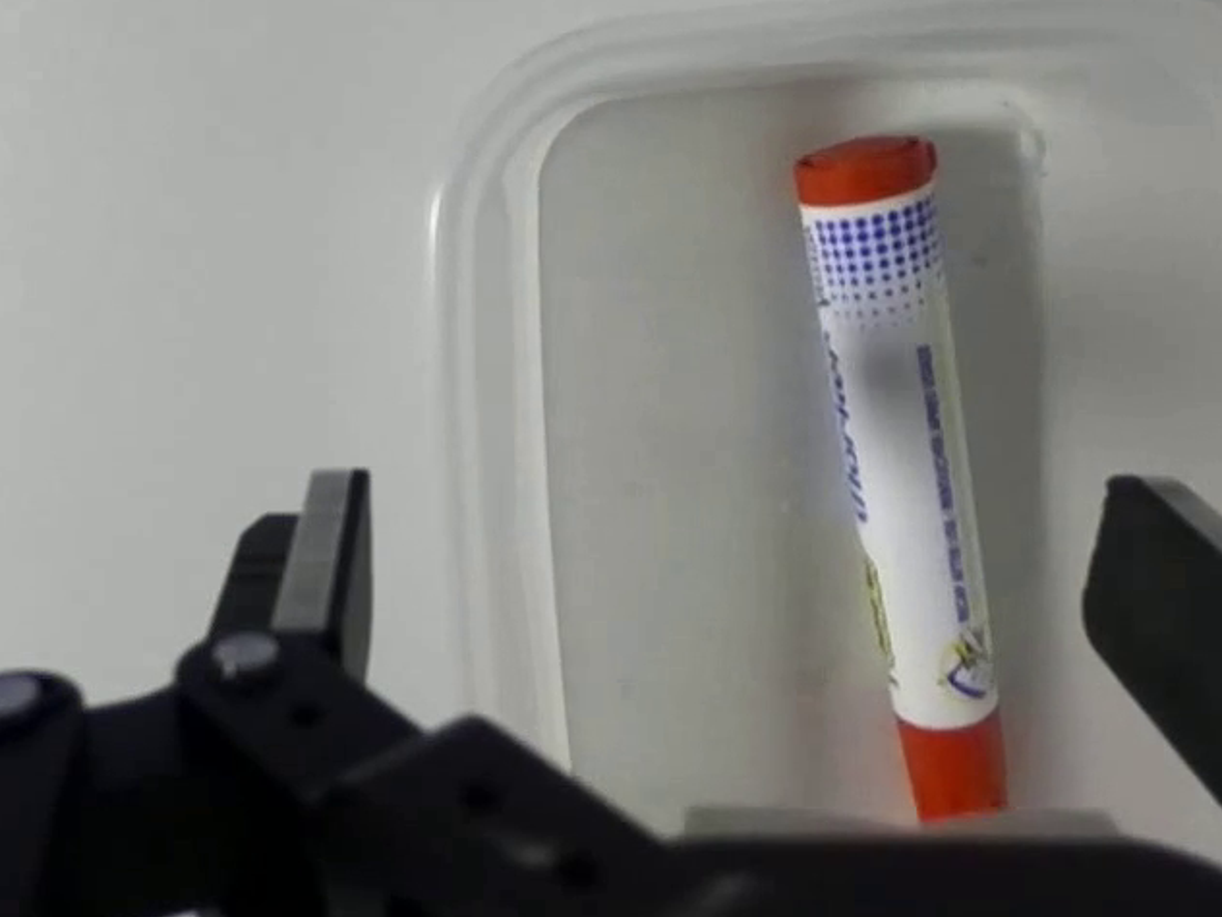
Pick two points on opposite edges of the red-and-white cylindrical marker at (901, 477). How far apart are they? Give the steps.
Actual size ≈ 1.8 cm
Endpoints: (848, 484), (967, 470)
Size in the image = √((967 - 848)² + (484 - 470)²) = 120 px
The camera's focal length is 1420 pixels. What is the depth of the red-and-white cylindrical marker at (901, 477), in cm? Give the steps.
Distance = focal length · actual size / size in the image = 1420 · 1.8 / 120 = 21.3 cm
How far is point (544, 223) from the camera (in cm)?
23.2
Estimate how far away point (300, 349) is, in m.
0.239
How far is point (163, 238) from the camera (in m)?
0.234
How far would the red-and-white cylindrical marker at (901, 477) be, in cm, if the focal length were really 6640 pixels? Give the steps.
Distance = focal length · actual size / size in the image = 6640 · 1.8 / 120 = 99.6 cm
